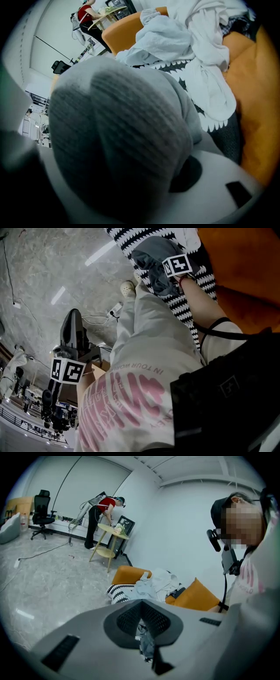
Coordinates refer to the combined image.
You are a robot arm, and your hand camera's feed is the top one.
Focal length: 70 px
**Say how far pixel <193, 80> is from pixel <199, 103>. Measure in m. Return JSON.**
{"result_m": 0.052}

**Can you estimate how far pixel <133, 52> is from pixel <146, 51> (m)? Return JSON.**
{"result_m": 0.033}

**Estimate the distance from the camera to pixel <172, 67>. Measure in m. Return JSON.**
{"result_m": 0.145}

**Depth estimate for pixel <135, 51>, please. Measure in m. Return JSON.**
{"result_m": 0.136}

